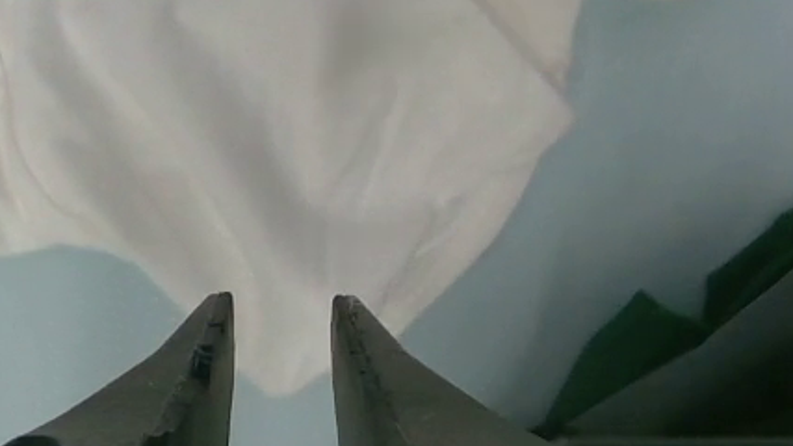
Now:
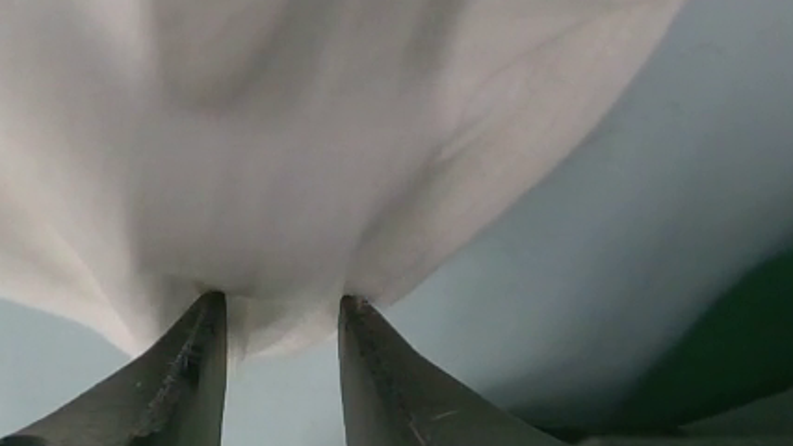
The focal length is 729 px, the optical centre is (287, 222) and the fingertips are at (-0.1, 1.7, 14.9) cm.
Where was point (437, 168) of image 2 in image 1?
[414, 262]
